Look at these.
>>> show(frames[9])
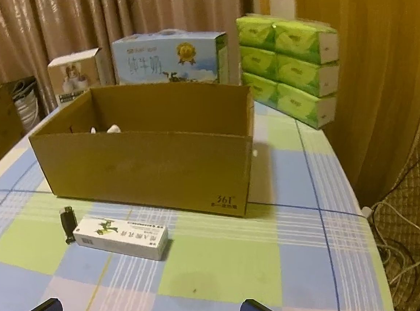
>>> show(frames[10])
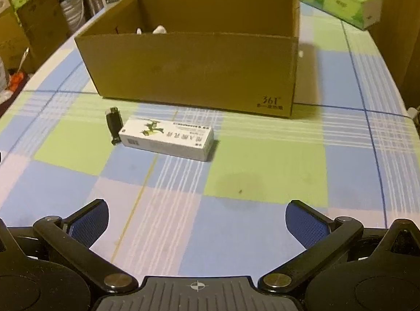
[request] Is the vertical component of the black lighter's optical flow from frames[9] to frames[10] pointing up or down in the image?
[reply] up
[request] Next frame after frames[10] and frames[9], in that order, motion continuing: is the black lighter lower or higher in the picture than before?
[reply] lower
